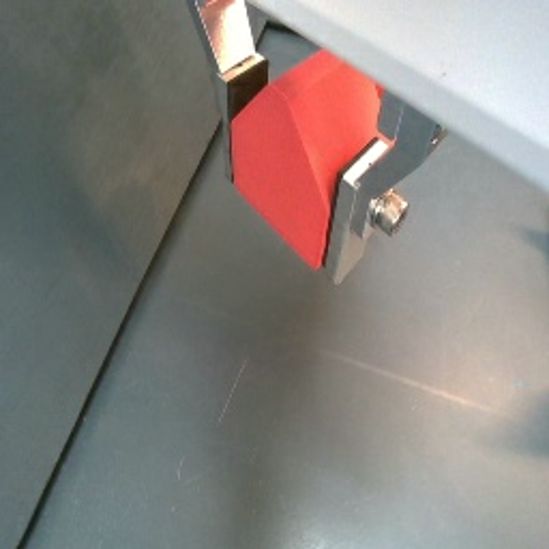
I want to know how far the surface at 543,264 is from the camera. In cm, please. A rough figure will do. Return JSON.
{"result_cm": 22}
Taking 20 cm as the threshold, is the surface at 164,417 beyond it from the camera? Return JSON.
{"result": false}
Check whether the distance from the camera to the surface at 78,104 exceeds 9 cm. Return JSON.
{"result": true}
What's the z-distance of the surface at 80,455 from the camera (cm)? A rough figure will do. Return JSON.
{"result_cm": 16}
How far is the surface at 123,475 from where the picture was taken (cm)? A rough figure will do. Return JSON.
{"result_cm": 16}
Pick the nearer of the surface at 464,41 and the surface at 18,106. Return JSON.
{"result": "surface at 464,41"}
